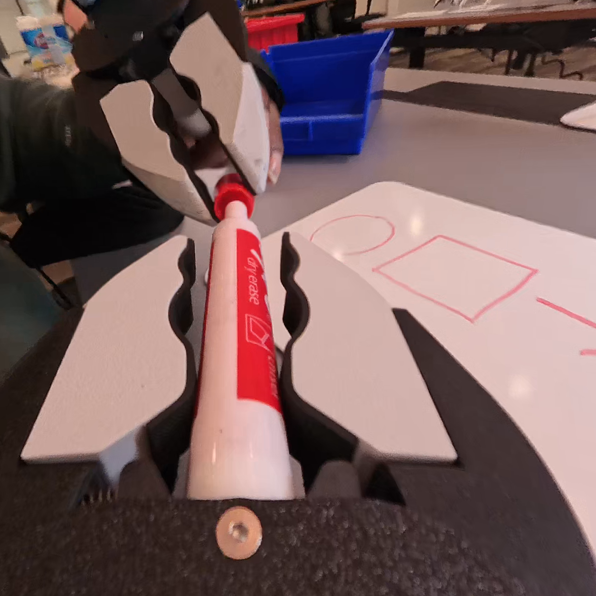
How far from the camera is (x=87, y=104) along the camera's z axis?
0.561 ft

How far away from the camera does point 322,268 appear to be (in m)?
0.110

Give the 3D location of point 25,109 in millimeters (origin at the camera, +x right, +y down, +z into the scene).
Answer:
(-248, -172, 297)

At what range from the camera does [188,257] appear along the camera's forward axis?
0.114 meters

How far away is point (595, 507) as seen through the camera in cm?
17.4

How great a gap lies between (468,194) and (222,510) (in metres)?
0.383

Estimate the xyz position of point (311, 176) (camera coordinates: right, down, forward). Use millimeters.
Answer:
(11, -143, 438)

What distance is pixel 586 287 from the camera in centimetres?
26.7

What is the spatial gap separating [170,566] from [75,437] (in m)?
0.028

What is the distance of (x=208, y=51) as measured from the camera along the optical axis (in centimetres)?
15.7

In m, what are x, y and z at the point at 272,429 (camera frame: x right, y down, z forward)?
(-0.005, 0.022, 0.069)

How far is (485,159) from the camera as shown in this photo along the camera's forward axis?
43.2 cm

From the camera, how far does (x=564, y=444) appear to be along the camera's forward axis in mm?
193

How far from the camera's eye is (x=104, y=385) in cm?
7.1
